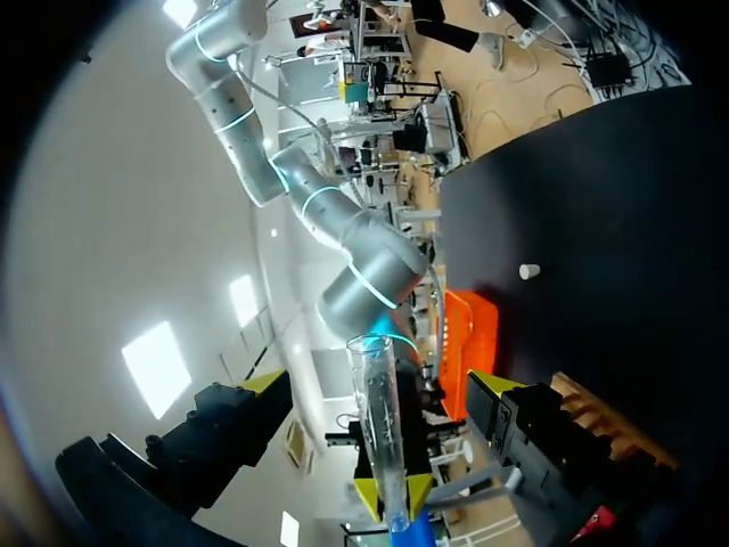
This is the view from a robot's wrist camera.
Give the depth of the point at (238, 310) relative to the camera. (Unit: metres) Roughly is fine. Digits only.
2.69
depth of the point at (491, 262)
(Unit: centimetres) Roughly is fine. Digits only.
43
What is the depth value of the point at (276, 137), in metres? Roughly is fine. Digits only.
4.30
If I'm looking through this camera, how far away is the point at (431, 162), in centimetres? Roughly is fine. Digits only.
219
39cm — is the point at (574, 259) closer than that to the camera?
yes
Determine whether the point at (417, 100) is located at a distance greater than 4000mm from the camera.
no
